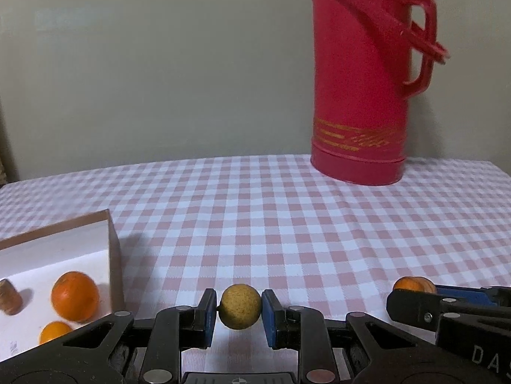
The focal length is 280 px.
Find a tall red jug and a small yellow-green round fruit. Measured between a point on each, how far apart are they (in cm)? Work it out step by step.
Tall red jug: at (366, 36), depth: about 24.8 cm
Small yellow-green round fruit: at (240, 307), depth: about 13.8 cm
Offset across the image: about 31.1 cm
Depth offset = 24.8 - 13.8 = 11.0 cm
Straight-line distance = sqrt(offset across the image^2 + depth offset^2) = sqrt(31.1^2 + 11.0^2) = 33.0 cm
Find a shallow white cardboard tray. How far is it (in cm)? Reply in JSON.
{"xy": [85, 244], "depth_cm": 25.5}
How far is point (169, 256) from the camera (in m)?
0.26
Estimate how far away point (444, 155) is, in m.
0.46
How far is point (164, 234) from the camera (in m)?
0.29
